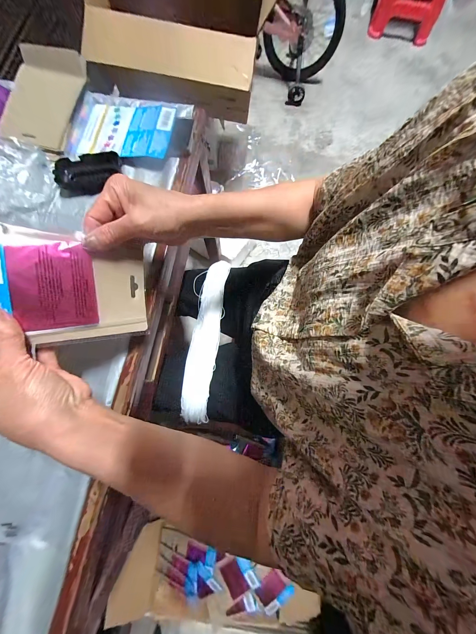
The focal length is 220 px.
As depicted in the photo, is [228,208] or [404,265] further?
[228,208]

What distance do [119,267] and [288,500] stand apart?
1.016 feet

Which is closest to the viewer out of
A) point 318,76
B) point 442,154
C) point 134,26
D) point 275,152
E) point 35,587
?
point 442,154

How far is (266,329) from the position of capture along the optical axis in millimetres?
340

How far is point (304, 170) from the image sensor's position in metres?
1.25

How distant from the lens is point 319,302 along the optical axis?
263mm

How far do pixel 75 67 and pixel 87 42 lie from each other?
1.716 feet

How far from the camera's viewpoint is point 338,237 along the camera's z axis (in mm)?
266

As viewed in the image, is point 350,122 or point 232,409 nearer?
point 232,409

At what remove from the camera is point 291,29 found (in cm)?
123.2

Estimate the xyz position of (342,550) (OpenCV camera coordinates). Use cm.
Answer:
(7.8, 17.5, 16.3)

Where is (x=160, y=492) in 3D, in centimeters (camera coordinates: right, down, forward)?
(-7.4, 16.8, 20.9)

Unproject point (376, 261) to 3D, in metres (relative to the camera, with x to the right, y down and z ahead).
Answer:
(0.131, -0.052, 0.206)

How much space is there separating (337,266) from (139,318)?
25.2 cm

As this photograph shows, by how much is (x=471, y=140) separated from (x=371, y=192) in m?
0.09

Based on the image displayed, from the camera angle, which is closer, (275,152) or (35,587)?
(35,587)

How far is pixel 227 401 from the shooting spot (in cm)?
45.5

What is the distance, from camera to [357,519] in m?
0.17

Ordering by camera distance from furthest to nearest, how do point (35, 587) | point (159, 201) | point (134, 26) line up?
point (134, 26) → point (35, 587) → point (159, 201)

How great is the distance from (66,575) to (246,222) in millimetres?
496

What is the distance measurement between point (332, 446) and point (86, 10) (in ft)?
3.96

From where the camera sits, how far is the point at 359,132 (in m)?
1.35

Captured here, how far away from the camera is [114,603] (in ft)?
2.23
